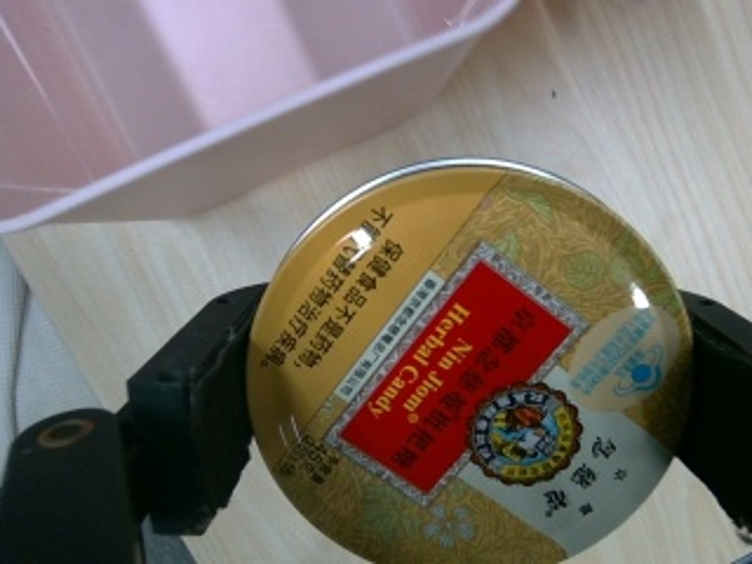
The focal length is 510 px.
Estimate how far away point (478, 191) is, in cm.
6.4
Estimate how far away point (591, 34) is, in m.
0.245
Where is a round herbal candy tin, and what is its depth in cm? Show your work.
Position in the image: (471, 341)
Opposite edges: (250, 360), (687, 360)
Span in the image = 687 - 250 = 437 px
Real span ~ 6.0 cm
Depth = focal length * real span / span in the image = 510 * 6.0 / 437 = 7.0 cm
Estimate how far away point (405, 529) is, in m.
0.074
